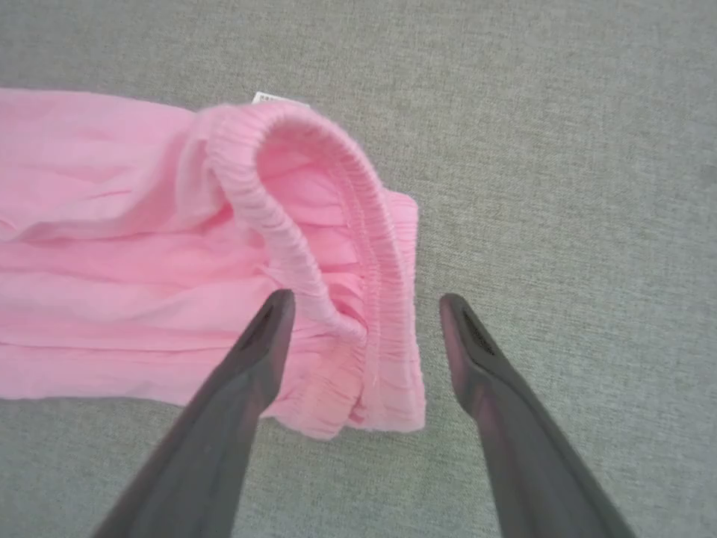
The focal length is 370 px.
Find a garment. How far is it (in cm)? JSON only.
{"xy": [98, 221], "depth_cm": 13.6}
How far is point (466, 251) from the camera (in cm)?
14.9
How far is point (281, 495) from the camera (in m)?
0.14
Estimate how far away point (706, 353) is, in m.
0.14
